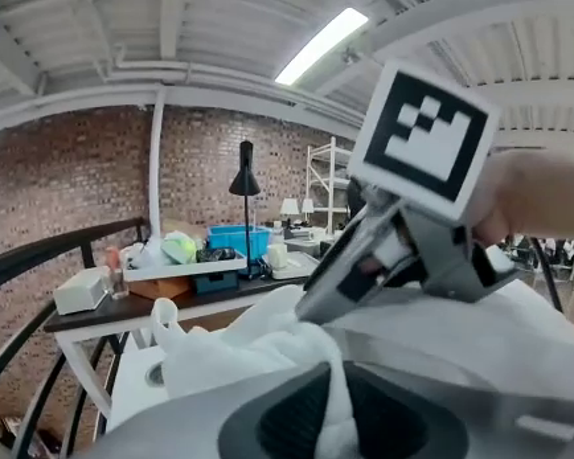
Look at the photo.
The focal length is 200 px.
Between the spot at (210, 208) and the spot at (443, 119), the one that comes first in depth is the spot at (443, 119).
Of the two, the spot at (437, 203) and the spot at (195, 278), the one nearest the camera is the spot at (437, 203).
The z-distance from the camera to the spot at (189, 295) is 62.1cm.
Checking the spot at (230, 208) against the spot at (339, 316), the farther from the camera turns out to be the spot at (230, 208).
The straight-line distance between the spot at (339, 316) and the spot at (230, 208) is 280.2cm.
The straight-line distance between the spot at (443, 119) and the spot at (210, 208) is 283.4cm.
